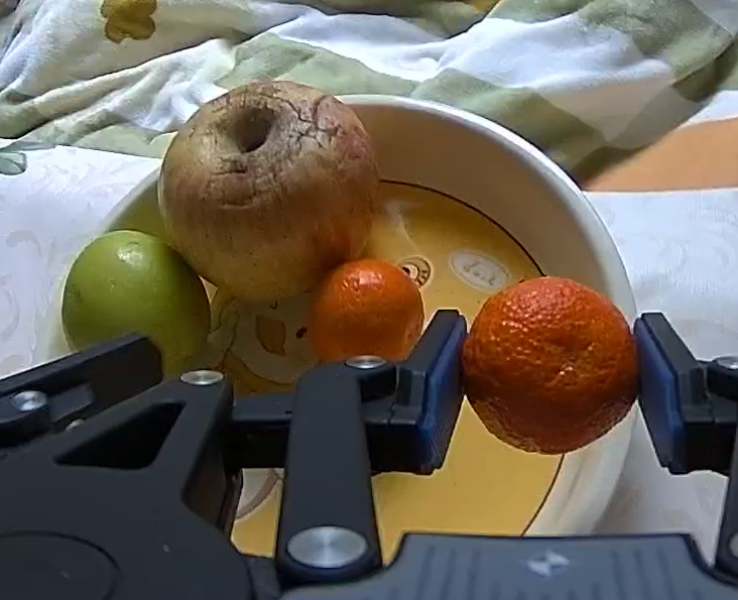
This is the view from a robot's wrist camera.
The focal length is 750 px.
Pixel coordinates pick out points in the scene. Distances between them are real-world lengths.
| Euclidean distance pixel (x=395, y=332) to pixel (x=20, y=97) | 63 centimeters |
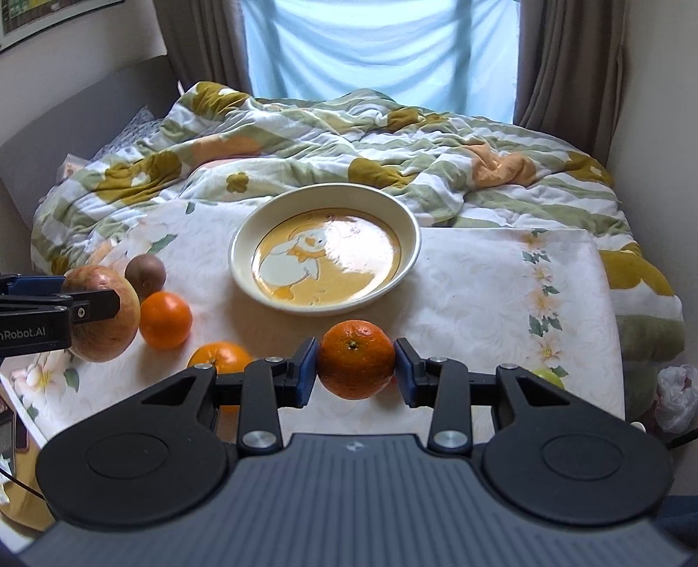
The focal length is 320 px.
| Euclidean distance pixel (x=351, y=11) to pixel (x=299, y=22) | 26 centimeters |
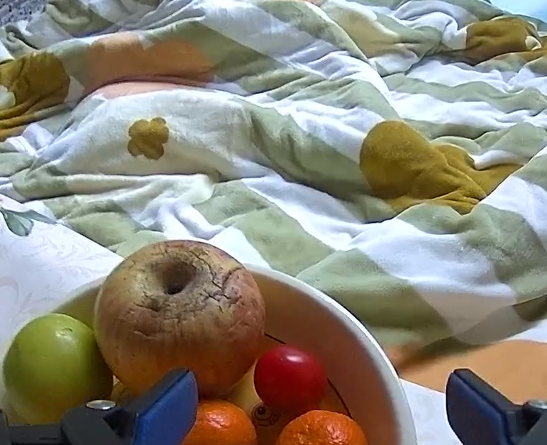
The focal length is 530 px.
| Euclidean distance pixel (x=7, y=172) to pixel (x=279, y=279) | 69 centimeters |
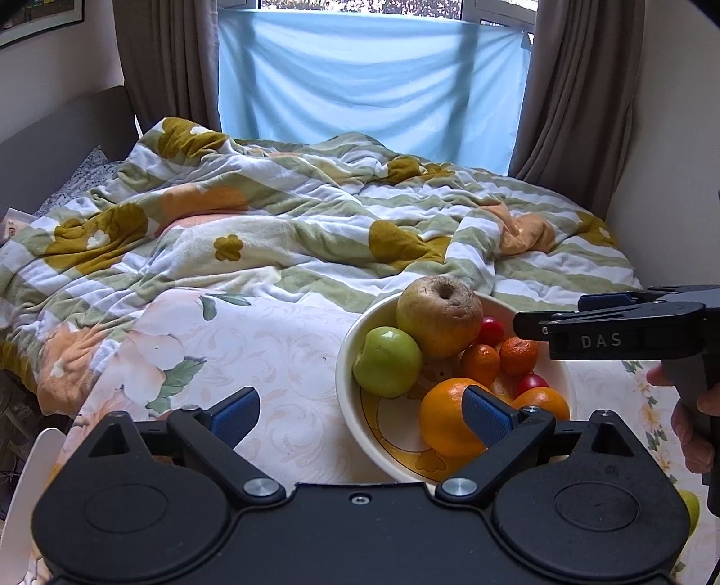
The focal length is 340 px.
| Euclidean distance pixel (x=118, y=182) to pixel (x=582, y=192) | 169 centimeters |
